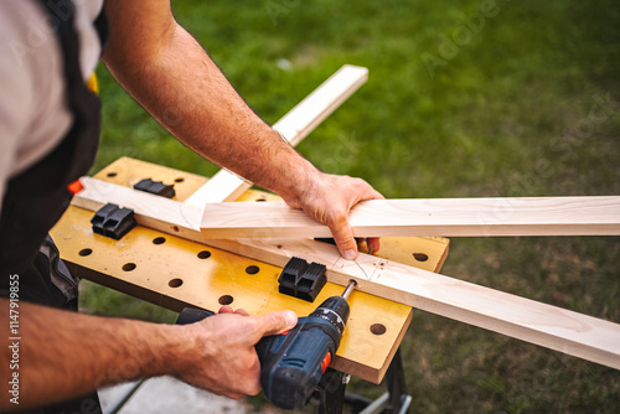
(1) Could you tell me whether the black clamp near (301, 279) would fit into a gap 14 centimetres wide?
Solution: Yes.
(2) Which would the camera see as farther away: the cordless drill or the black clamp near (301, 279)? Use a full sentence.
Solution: Measured from the camera, the farther of the cordless drill and the black clamp near (301, 279) is the black clamp.
